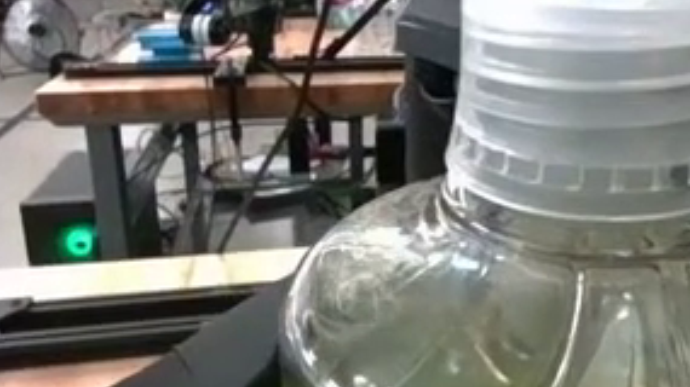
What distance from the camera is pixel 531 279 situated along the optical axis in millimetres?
70

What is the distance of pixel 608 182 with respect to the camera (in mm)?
68

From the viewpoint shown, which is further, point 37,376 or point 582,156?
point 37,376

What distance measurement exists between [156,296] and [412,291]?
26.88 inches

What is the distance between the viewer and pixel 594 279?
0.07 metres

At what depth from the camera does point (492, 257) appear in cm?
7.3

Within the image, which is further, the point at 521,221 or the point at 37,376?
the point at 37,376

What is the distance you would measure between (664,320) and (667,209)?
0.034 ft

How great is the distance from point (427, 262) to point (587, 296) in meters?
0.02

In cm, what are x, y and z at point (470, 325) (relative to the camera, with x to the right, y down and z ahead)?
(1.1, 1.2, 7.0)

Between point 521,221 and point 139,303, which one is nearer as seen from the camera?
point 521,221

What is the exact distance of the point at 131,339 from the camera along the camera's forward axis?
2.213 ft

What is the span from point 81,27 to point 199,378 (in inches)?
216.88

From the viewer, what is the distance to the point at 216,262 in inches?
32.30

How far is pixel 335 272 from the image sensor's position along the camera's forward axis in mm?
84

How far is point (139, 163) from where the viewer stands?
187.3cm

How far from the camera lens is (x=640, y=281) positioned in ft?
0.22

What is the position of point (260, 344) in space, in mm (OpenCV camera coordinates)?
(-8, 15, 81)

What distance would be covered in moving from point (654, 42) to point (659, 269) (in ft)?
0.07

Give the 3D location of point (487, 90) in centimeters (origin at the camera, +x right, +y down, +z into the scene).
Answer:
(1.4, -1.0, 7.3)

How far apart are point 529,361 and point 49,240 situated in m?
2.13
